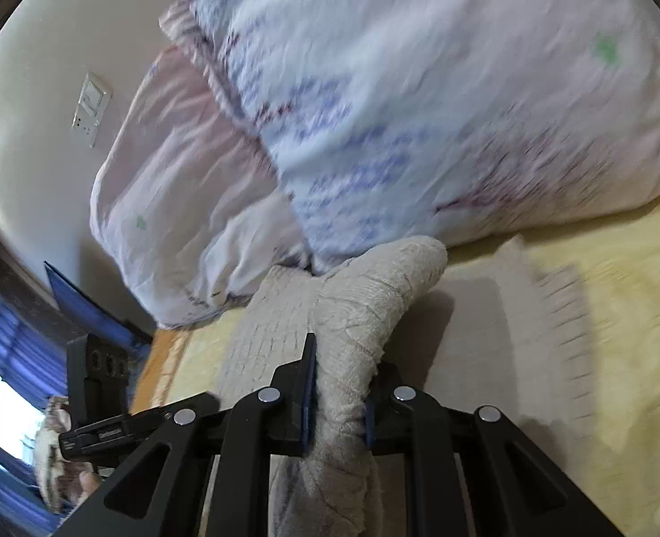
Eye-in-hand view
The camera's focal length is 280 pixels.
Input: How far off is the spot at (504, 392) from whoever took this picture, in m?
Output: Depth: 0.117 m.
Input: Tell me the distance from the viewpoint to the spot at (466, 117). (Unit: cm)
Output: Around 12.9 cm.
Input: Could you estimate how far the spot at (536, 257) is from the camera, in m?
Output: The depth is 0.164 m.
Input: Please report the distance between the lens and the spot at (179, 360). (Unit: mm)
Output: The camera is 460 mm from the spot at (179, 360).
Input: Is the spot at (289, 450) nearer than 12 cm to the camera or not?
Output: yep
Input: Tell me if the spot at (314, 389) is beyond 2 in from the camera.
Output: yep
